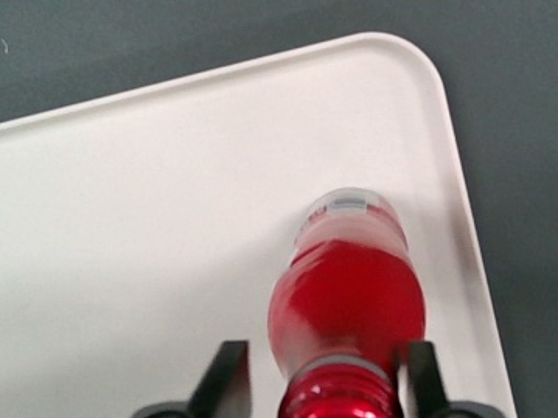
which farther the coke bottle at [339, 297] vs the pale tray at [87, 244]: pale tray
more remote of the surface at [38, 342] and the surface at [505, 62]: surface at [38, 342]
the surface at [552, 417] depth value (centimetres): 30.8
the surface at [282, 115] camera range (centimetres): 29.4
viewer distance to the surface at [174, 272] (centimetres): 31.5
